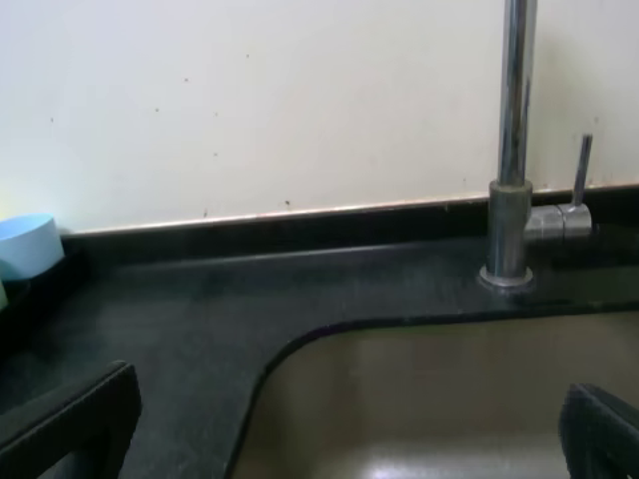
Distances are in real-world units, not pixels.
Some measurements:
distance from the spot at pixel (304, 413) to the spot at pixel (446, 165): 11.6 inches
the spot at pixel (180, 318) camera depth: 17.2 inches
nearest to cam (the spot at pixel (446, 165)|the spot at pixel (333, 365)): The spot at pixel (333, 365)
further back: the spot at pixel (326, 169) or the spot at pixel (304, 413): The spot at pixel (326, 169)
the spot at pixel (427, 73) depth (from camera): 17.2 inches
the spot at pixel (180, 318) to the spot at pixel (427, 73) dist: 13.7 inches
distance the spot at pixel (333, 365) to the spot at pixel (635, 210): 14.6 inches
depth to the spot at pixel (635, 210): 17.9 inches
